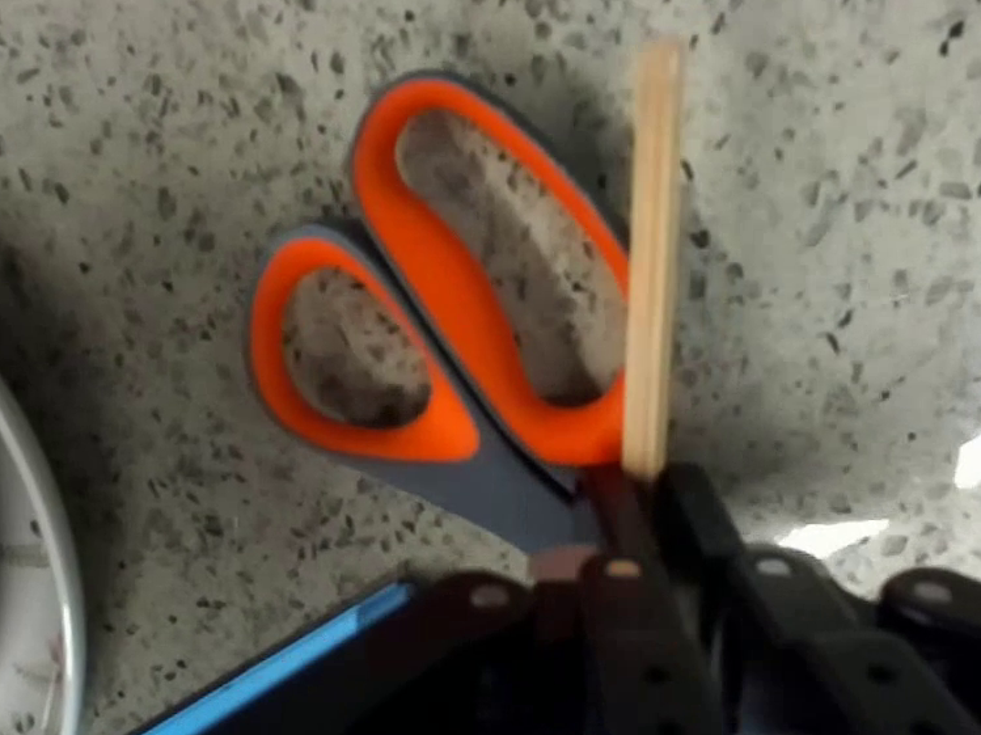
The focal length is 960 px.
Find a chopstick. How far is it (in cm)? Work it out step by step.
Pixel: (652, 258)
Edge pixels: (647, 479), (661, 40)
Apparent size = √((661 − 647)² + (479 − 40)²) = 439 px
Real size ≈ 6.9 cm
Depth = focal length × real size / apparent size = 960 × 6.9 / 439 = 15.1 cm
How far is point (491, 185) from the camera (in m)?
0.175
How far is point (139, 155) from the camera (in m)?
0.187
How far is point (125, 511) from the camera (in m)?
0.206
